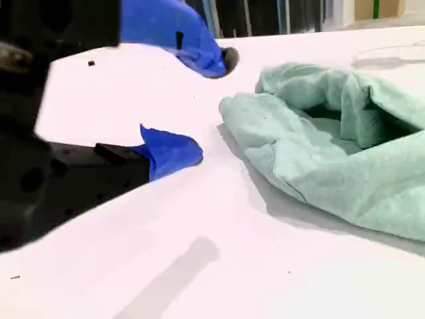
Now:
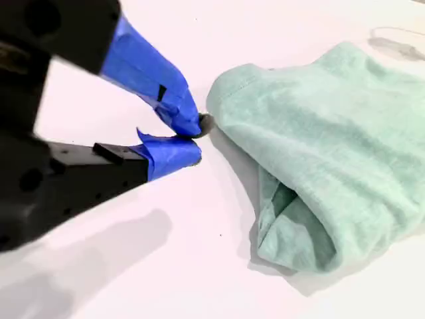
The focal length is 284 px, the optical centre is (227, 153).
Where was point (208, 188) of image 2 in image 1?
[257, 226]
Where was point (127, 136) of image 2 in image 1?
[160, 199]
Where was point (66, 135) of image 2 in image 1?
[102, 214]
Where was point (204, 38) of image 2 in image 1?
[209, 104]
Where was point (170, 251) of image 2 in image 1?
[238, 306]
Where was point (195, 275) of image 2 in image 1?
out of view
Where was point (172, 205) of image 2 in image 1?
[224, 253]
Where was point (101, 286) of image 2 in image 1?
out of view
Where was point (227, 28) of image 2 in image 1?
[226, 92]
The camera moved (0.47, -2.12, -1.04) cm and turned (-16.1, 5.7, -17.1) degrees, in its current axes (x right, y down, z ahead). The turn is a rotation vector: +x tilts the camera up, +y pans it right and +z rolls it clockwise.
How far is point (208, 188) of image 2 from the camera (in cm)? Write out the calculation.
Match in image 1: (257, 226)
Lens distortion: too large to triangulate
Depth ≈ 15.6 cm
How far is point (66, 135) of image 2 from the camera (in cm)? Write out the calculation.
Match in image 1: (102, 214)
Lens distortion: too large to triangulate
Depth ≈ 17.4 cm
